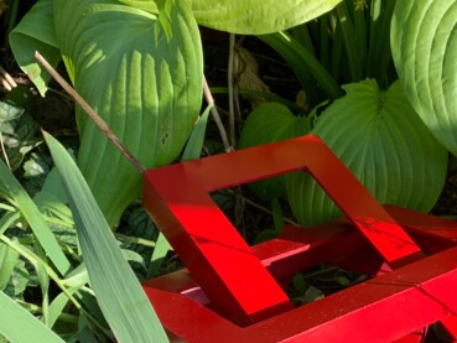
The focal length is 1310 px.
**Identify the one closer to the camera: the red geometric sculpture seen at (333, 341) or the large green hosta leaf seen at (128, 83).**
The red geometric sculpture

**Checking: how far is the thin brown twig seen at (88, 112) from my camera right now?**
119.9 centimetres

